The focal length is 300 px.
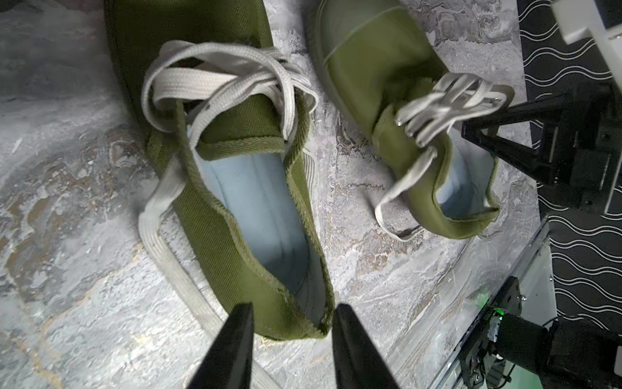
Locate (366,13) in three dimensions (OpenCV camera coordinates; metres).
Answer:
(0.043, -0.133, 0.219)

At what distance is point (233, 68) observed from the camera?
0.121 m

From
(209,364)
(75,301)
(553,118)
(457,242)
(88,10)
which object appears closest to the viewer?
(209,364)

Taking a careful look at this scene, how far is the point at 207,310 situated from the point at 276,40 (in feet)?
0.657

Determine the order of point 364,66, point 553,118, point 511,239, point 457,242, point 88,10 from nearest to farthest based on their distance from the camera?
point 88,10
point 364,66
point 553,118
point 457,242
point 511,239

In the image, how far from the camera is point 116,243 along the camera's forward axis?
0.591 ft

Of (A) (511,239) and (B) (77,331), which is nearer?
(B) (77,331)

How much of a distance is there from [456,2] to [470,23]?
4.3cm

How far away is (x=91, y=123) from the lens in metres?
0.162

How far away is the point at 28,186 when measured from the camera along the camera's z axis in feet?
0.493

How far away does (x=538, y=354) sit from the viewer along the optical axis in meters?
0.457

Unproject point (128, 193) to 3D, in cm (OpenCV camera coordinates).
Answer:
(-11.4, -0.2, 18.0)

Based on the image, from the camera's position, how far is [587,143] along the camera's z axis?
24.8 centimetres

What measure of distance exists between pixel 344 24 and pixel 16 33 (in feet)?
0.662

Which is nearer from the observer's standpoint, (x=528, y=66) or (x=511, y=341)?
(x=511, y=341)

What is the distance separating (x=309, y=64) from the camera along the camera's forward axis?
0.813 ft

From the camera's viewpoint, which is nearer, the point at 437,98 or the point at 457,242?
the point at 437,98

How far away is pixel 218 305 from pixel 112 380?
0.234 feet

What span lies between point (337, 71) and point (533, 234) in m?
0.592

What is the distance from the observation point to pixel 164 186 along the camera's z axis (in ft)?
0.462

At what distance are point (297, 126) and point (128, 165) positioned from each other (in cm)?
11.0

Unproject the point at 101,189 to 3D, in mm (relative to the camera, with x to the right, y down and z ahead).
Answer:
(-125, -3, 171)

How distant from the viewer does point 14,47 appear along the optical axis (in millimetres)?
137
